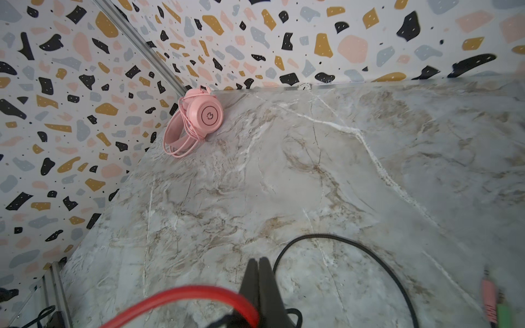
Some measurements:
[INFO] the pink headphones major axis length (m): 0.214
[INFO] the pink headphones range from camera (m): 0.498
